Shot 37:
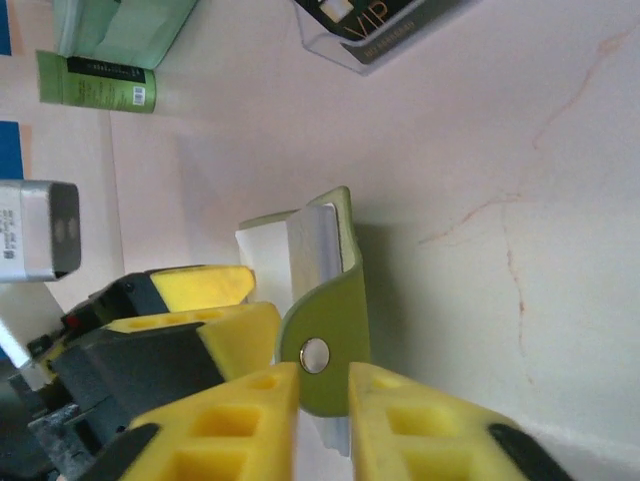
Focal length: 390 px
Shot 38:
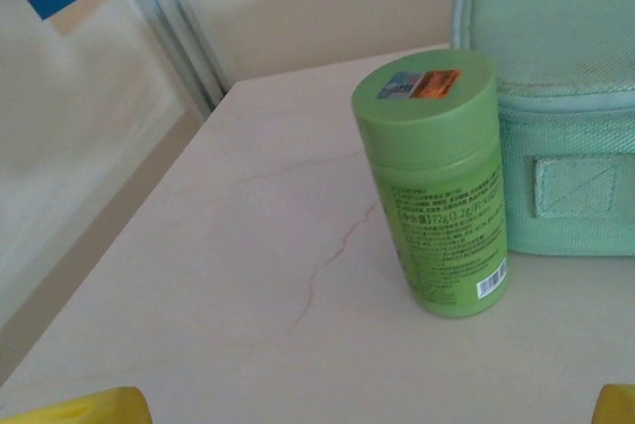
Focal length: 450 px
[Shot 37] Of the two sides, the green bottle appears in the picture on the left.
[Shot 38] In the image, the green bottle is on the right.
